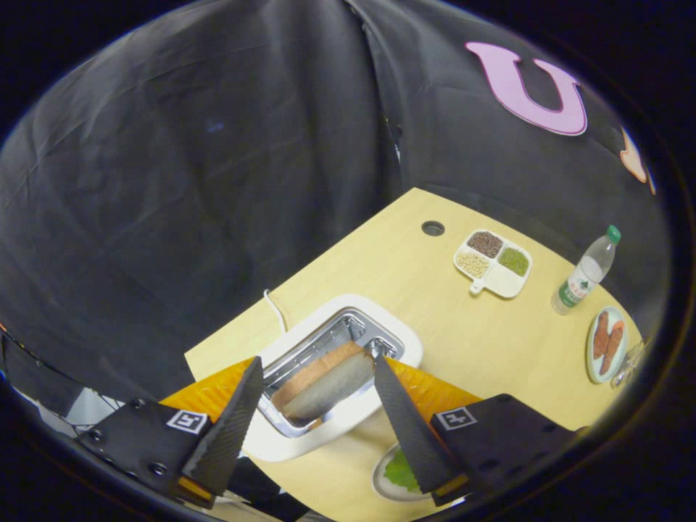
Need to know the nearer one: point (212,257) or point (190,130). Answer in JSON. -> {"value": "point (190,130)"}
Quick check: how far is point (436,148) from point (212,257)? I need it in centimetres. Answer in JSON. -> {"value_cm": 74}
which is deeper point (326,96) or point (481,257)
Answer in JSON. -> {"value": "point (326,96)"}
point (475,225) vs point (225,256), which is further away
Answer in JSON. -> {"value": "point (225,256)"}
